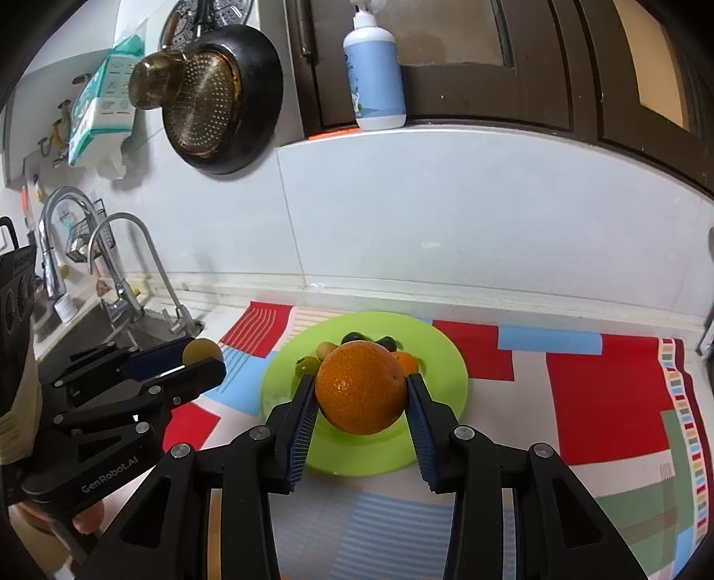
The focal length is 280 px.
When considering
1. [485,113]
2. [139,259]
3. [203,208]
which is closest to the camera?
[485,113]

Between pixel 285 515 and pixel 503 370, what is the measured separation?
0.892 feet

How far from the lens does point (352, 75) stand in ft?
0.731

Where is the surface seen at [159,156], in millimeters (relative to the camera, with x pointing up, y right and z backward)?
(274, -366, -342)

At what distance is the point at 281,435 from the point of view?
0.077 meters

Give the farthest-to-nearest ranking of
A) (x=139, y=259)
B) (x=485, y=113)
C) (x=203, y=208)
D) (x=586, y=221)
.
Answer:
1. (x=139, y=259)
2. (x=203, y=208)
3. (x=485, y=113)
4. (x=586, y=221)

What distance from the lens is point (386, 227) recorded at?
1.035 ft

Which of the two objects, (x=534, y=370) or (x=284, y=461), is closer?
(x=284, y=461)

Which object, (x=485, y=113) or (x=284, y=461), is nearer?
(x=284, y=461)

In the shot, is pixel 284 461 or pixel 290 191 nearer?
pixel 284 461

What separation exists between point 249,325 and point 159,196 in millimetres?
332

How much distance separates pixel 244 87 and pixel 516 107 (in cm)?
31.9

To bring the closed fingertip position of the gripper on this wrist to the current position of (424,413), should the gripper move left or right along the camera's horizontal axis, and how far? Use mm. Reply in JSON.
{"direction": "right", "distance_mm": 21}

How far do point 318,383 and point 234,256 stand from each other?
389 mm

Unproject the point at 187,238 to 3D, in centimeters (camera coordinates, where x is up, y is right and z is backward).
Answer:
(13.0, -33.3, -43.9)

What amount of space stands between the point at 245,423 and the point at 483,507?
280 millimetres

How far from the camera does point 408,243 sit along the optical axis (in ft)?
1.048

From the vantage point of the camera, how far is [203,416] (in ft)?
0.888

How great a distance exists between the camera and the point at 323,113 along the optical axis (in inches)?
12.16

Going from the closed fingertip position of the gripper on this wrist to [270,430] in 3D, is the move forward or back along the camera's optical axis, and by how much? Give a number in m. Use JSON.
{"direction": "back", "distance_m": 0.051}

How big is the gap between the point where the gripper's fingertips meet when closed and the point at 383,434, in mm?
136

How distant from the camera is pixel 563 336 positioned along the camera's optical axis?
0.931ft

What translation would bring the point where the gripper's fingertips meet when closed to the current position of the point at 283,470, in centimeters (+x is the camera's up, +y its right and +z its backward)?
(-1.0, -2.3, 6.3)

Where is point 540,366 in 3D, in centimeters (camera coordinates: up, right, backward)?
(-7.1, 21.5, -27.3)

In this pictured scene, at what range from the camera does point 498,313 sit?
31.3 cm

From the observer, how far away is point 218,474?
6.2 centimetres

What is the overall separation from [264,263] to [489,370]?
35.5cm
